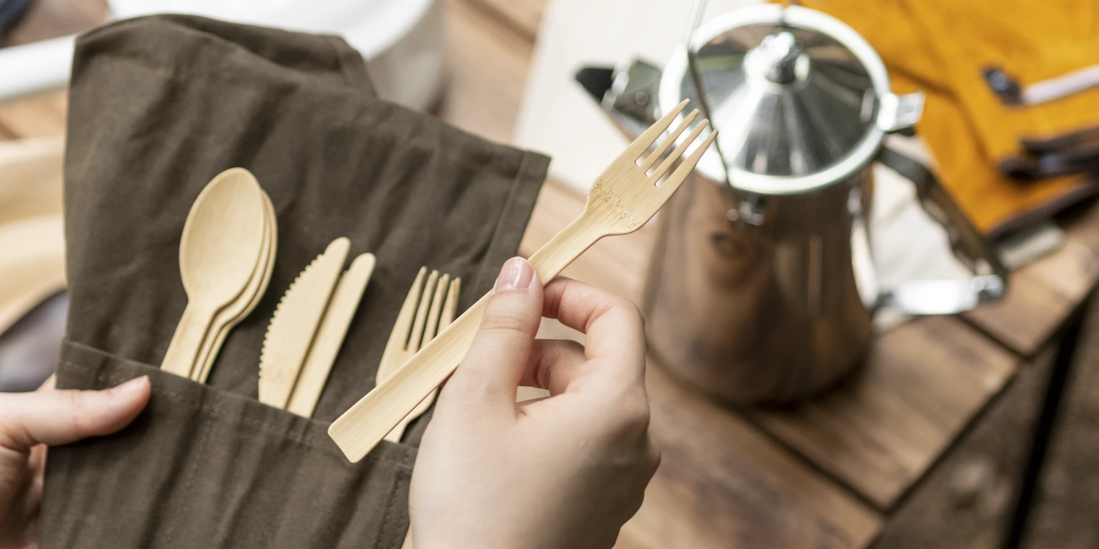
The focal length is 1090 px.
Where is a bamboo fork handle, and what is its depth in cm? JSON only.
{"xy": [445, 352], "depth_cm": 35.4}
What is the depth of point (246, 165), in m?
0.41
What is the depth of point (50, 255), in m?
0.52
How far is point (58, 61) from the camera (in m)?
0.41
